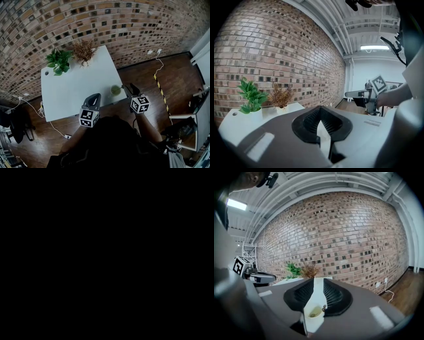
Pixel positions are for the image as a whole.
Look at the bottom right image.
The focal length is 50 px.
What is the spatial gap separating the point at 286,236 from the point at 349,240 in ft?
3.441

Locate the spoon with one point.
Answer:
[323, 307]

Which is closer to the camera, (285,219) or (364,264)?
(364,264)

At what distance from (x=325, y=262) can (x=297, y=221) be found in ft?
2.786

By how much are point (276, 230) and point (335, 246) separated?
1.289m

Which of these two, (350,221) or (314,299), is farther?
(350,221)

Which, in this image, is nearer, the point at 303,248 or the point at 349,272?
the point at 349,272

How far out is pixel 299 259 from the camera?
728mm

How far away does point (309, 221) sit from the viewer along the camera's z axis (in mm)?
689

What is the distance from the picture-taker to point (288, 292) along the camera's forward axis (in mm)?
45

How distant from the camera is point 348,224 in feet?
1.877

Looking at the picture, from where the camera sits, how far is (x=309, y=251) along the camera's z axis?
694mm

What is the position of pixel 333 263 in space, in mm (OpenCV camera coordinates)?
(183, 107, 628)

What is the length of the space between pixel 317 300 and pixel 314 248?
574 mm

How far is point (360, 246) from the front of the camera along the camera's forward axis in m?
0.546

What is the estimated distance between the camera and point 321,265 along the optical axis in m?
0.660

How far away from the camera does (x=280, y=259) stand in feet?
2.682

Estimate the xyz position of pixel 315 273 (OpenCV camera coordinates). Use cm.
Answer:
(-3.9, 19.2, 49.9)
